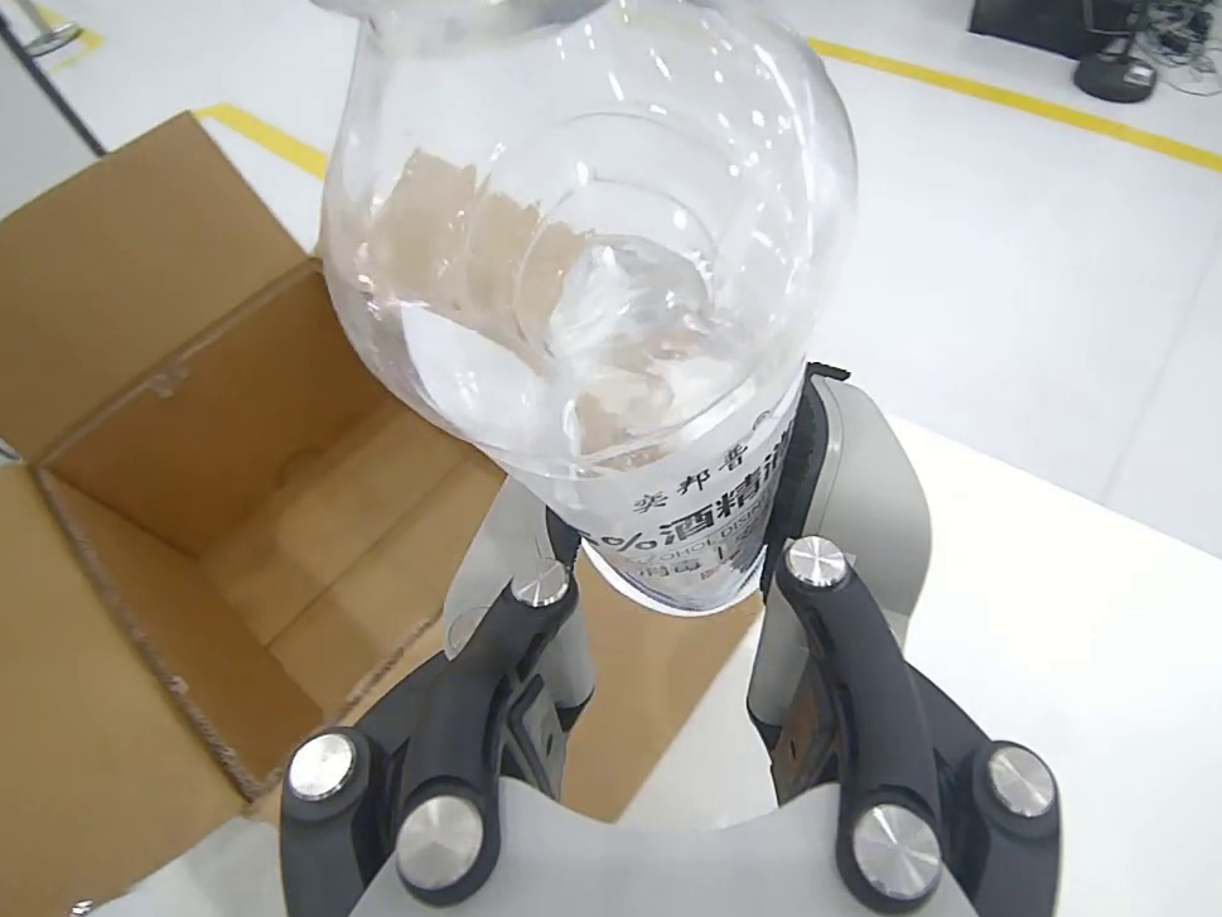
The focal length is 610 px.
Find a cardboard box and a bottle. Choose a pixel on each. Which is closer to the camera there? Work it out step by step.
Cardboard box: pixel (228, 541), depth: about 49.9 cm
Bottle: pixel (588, 203), depth: about 6.0 cm
Compare the depths: 6.0 < 49.9
Closer to the camera: bottle
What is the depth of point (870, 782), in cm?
6.2
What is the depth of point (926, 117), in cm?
182.7
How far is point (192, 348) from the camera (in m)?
0.42
